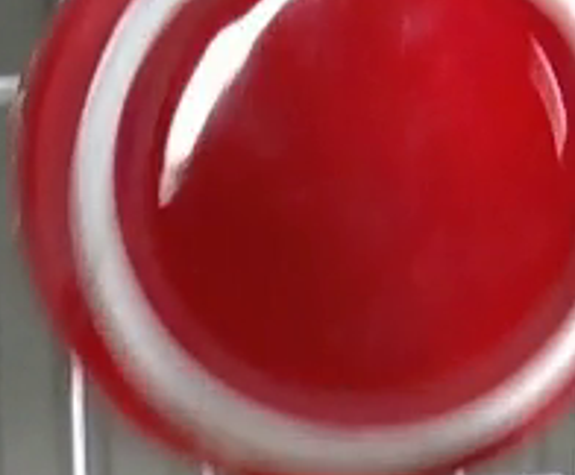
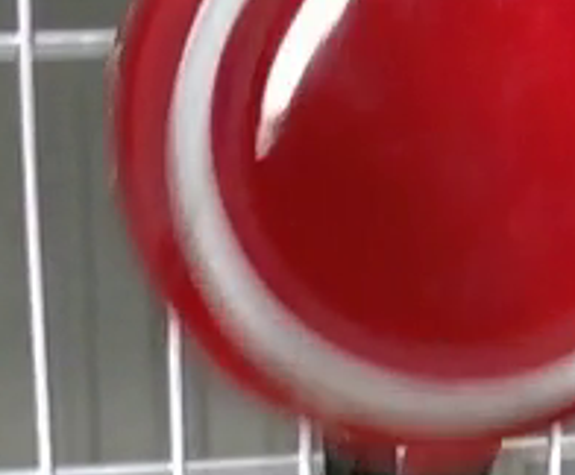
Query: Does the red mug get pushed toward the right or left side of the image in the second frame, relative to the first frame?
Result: right
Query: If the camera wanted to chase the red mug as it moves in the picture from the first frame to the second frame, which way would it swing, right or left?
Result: right
